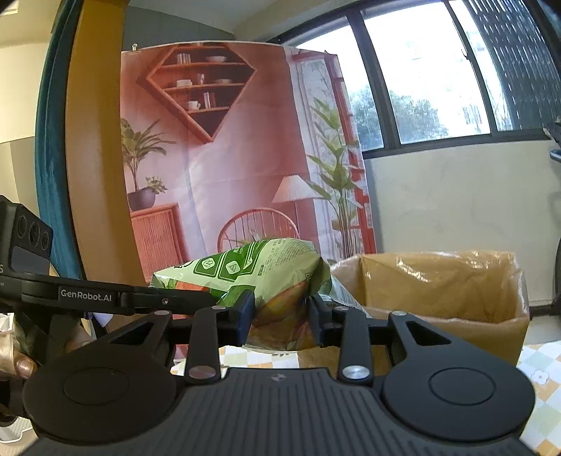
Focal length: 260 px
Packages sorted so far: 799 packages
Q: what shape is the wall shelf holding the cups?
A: It's a hexagon-like shape with angled sides.
Q: what is distance of the surface at (x=412, y=59) to the camera
I need it in millimetres. No need to be exact.
A: 1350
Q: distance camera the box at (x=438, y=288)
I need it in millimetres. No need to be exact.
A: 352
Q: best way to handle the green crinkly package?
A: Grip gently, don't crush it.
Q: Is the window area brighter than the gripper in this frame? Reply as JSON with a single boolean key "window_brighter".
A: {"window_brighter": true}
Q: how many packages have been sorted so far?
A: So far 799 packages have been sorted.
